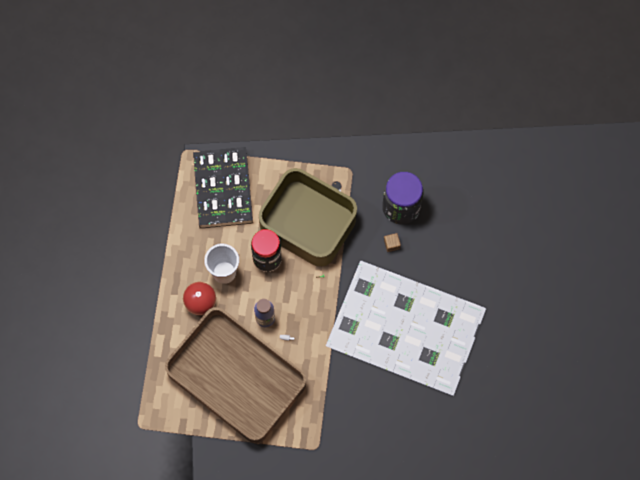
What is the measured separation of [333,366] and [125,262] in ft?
3.32

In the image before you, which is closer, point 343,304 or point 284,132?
point 343,304

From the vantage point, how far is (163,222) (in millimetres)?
3859

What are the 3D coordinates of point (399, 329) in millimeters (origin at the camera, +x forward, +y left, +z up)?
(3036, -175, -197)

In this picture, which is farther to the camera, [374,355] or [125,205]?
[125,205]

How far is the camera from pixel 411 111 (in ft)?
13.01

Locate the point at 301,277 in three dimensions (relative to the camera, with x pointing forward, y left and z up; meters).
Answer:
(3.072, 0.041, -0.084)

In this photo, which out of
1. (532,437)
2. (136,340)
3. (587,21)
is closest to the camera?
(532,437)

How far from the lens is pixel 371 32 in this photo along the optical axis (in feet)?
13.27

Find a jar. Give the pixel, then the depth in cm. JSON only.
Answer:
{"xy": [266, 250], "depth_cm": 296.7}

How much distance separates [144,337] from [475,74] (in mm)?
1217

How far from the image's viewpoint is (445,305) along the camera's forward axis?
3053mm

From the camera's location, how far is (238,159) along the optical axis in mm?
3134

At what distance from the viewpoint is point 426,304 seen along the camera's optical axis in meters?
3.05

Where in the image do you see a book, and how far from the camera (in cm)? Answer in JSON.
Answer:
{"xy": [222, 187], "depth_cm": 311.3}

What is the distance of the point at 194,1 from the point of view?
407.3cm

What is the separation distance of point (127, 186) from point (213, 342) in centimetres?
99.6

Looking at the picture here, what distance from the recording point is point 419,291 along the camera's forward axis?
3063mm

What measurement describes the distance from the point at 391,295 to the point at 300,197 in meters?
0.31
